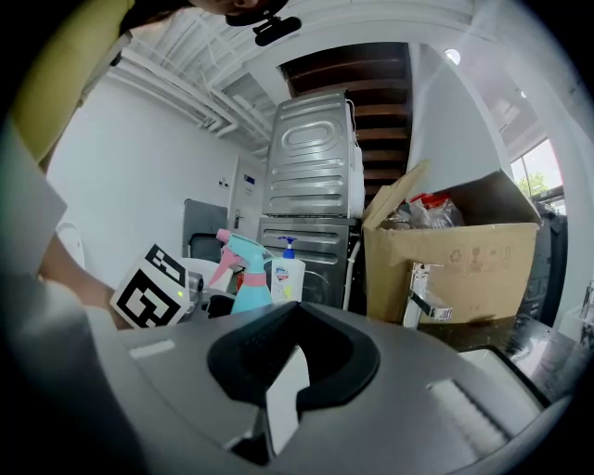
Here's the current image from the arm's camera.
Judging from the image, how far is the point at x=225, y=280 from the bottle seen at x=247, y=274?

0.496 metres

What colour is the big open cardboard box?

Brown.

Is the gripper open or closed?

I can't tell for sure.

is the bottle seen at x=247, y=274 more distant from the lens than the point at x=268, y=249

no

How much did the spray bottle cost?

The photo can't show what the spray bottle cost.

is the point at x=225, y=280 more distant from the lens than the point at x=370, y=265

yes

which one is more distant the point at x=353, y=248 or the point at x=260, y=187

the point at x=260, y=187

